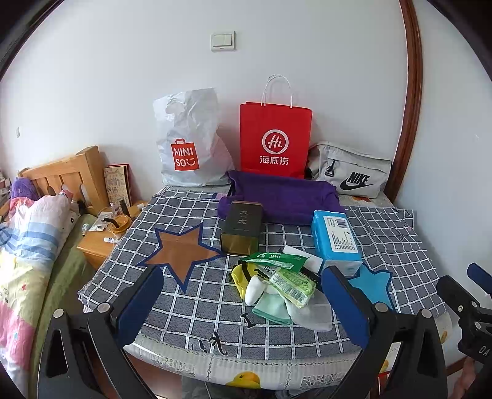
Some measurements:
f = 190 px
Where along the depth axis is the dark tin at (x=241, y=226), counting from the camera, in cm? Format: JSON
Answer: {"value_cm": 38.8}
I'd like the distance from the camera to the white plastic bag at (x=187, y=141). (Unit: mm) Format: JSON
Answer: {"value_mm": 501}
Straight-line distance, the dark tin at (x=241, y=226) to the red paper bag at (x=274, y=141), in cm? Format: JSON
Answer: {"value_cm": 33.3}
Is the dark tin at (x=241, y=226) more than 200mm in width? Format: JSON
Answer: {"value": false}
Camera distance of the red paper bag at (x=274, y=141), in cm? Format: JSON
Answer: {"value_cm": 56.9}
